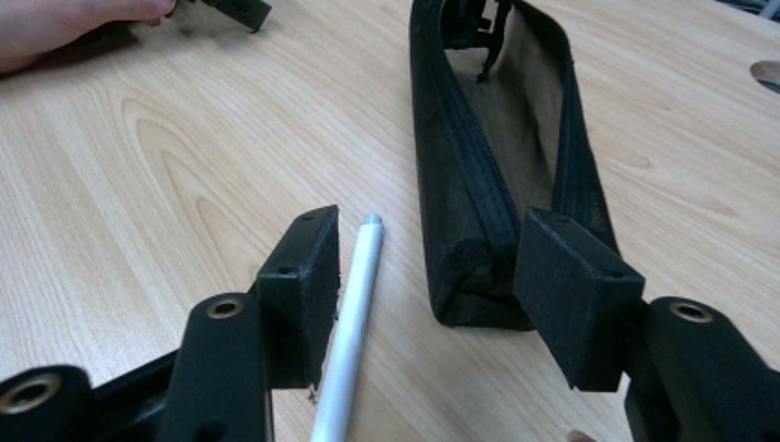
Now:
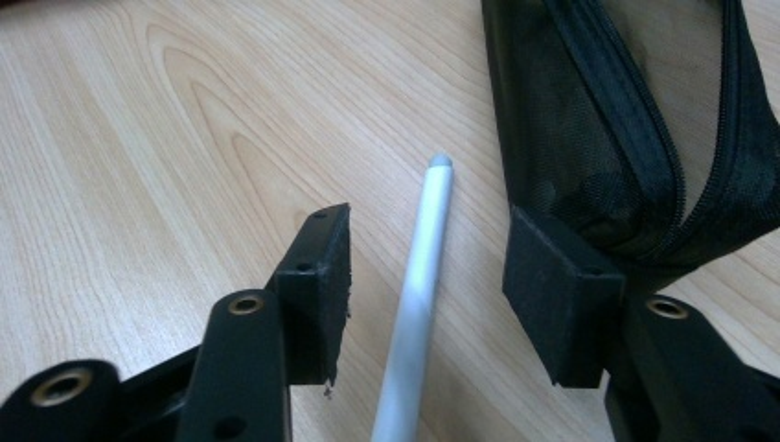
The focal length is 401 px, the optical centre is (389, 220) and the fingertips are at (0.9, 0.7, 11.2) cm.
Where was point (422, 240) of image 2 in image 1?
[354, 286]
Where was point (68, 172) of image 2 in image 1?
[50, 236]
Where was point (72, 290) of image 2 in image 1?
[53, 343]
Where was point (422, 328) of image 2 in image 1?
[353, 358]
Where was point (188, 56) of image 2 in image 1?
[159, 127]
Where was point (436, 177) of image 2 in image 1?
[368, 232]
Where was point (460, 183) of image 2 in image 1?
[390, 235]
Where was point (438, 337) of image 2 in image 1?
[366, 368]
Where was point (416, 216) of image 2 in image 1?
[351, 264]
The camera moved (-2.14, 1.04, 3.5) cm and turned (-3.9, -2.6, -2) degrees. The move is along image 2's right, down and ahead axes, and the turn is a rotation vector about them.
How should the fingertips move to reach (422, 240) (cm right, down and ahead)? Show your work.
Match in image 1: (354, 286)
Lens distortion: small
Without the rotation = (354, 286) rotated by (3.9, 2.6, 2) degrees = (371, 257)
Shift in x = 371 - 422 = -51 px
Pixels from centre = 371 - 389 = -18 px
Depth = (focal length · move right - pixels from centre · move ahead) / shift = (401 · (-2.14) - (-18) · 3.5) / (-51) = (-858.14 - (-63)) / (-51) = -795.14 / (-51) = 15.6 cm
Right of the camera = (x - centre x) · depth / focal length = (422 - 389) · 15.6 / 401 = 1.3 cm
Down from the camera = (y - centre y) · depth / focal length = (240 - 220) · 15.6 / 401 = 0.8 cm
From the fingertips = (right, down, depth) - fingertips = (1.3, 0.8, 15.6) - (0.9, 0.7, 11.2) = (0.4, 0.1, 4.4) cm
Would closing now pinch that exact spot? no
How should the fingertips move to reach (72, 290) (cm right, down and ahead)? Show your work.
Match in image 1: (53, 343)
Lens distortion: small
Without the rotation = (53, 343) rotated by (3.9, 2.6, 2) degrees = (85, 299)
Shift in x = 85 - 72 = 13 px
Pixels from centre = 85 - 389 = -304 px
Depth = (focal length · move right - pixels from centre · move ahead) / shift = (401 · (-2.14) - (-304) · 3.5) / 13 = (-858.14 - (-1064)) / 13 = 205.86 / 13 = 15.8 cm
Right of the camera = (x - centre x) · depth / focal length = (72 - 389) · 15.8 / 401 = -12.5 cm
Down from the camera = (y - centre y) · depth / focal length = (290 - 220) · 15.8 / 401 = 2.8 cm
From the fingertips = (right, down, depth) - fingertips = (-12.5, 2.8, 15.8) - (0.9, 0.7, 11.2) = (-13.4, 2.1, 4.6) cm
Would closing now pinch that exact spot? no
